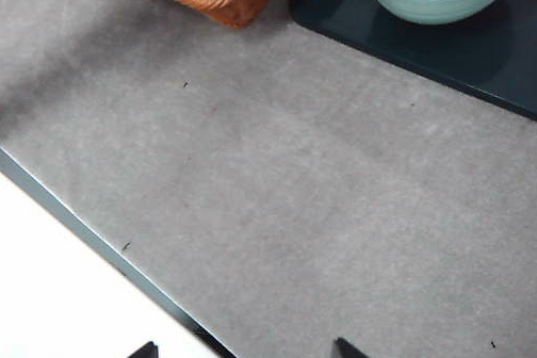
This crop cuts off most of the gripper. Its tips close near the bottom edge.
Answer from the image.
**Question:** Looking at the gripper, is the bowl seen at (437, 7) off to its left or its right?
**Answer:** right

**Question:** Looking at the gripper, is the dark teal plate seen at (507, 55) off to its left or its right?
**Answer:** right

**Question:** In the wrist camera, up or down from the end effector centerline, how far is the bowl? I need it in inches.
**Answer:** up: 4.0 inches

**Question:** By how much should the gripper move forward to bring its tips level with the bowl? I need it in inches.
**Answer:** 10.0 inches

**Question:** How far in front of the end effector tip, along its axis, is the dark teal plate? I need it in inches.
**Answer:** 10.4 inches

**Question:** Gripper needs to face the basket seen at (232, 6). What's the shift across and up/down? I need it in inches.
**Answer:** left: 0.3 inches; up: 4.2 inches

**Question:** What is the depth gap between the gripper fingertips and the basket seen at (232, 6), along the approach direction only? I need it in inches.
**Answer:** 12.9 inches

